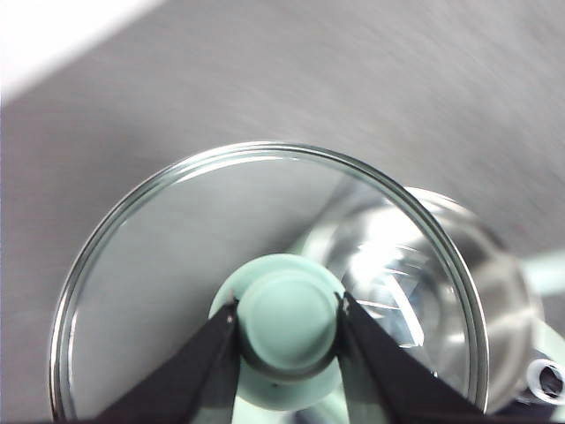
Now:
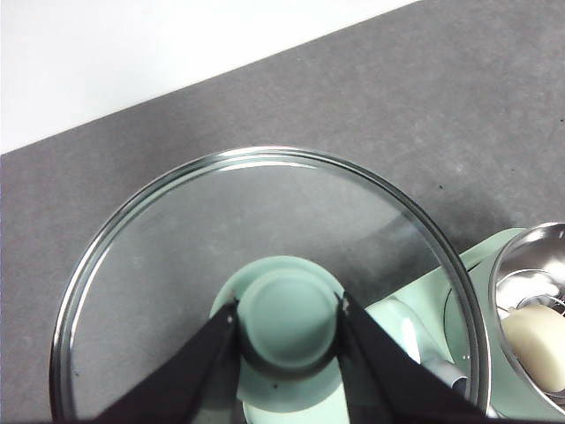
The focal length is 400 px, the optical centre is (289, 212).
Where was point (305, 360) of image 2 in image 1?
moved
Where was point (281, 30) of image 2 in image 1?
[65, 32]
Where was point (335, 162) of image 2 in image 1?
moved
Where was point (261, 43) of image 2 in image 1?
[47, 53]
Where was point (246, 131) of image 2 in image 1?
[51, 161]
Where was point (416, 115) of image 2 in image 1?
[248, 95]
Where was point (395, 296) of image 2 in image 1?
hidden
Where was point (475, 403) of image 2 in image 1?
on the gripper
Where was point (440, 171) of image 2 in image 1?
hidden
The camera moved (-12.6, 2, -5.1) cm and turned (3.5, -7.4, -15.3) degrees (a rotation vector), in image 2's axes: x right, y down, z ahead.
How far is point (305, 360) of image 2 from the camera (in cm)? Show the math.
In image 1: it moved, so can't triangulate
Estimated depth ~ 10.2 cm
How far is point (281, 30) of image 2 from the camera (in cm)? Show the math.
In image 1: (65, 32)
Lens distortion: small
With the camera's turn undone = (65, 32) rotated by (-3.5, 7.4, 15.3) degrees = (180, 27)
Disparity in x = 180 - 281 = -101 px
Pixels from centre = 180 - 289 = -109 px
Depth = (focal length * move right - pixels from centre * move ahead) / disparity = (400 * (-12.6) - (-109) * (-5.1)) / (-101) = (-5040 - 555.9) / (-101) = -5595.9 / (-101) = 55.4 cm
